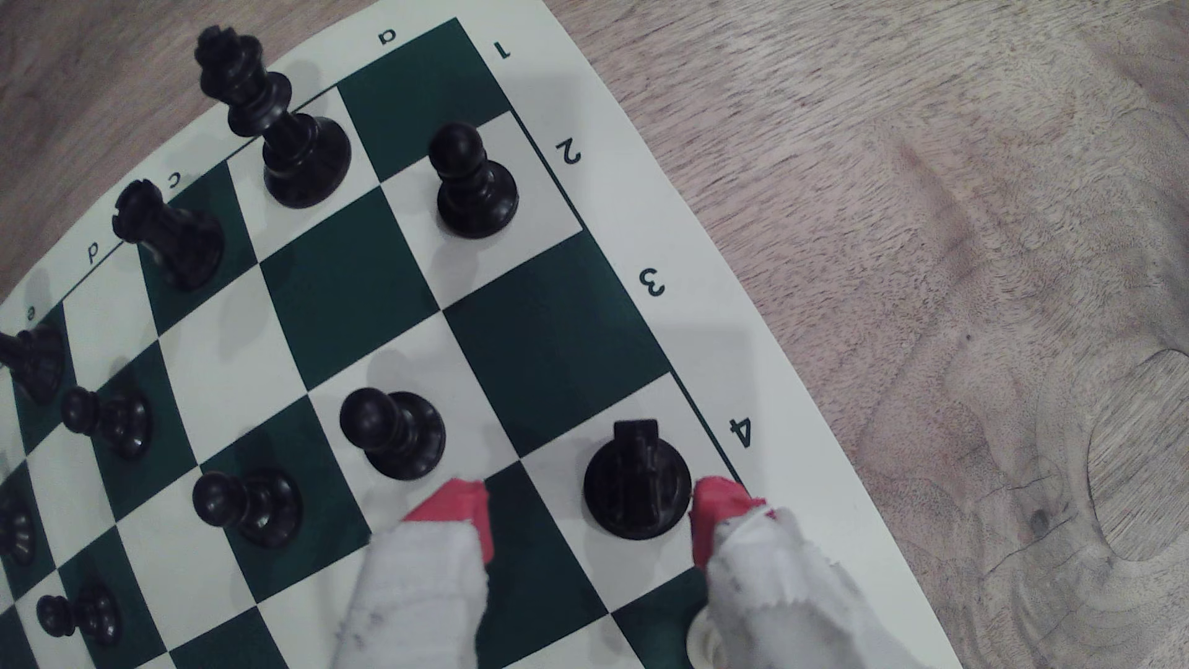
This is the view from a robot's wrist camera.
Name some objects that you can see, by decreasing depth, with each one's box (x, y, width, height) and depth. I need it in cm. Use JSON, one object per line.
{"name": "black chess pawn", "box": [195, 26, 156, 182], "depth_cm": 16.3}
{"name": "black chess pawn", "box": [428, 122, 91, 116], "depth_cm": 16.1}
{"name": "black chess pawn", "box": [112, 180, 112, 111], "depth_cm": 15.8}
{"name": "black chess pawn", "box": [0, 323, 65, 82], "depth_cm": 15.5}
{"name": "black chess pawn", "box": [61, 387, 91, 73], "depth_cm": 15.3}
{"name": "black chess pawn", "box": [340, 388, 105, 93], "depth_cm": 14.7}
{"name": "black chess pawn", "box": [193, 470, 109, 79], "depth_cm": 14.6}
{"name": "green and white chessboard", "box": [0, 0, 957, 669], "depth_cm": 14.4}
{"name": "black chess pawn", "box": [36, 584, 86, 62], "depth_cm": 14.1}
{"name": "black chess pawn", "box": [583, 419, 109, 121], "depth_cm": 13.8}

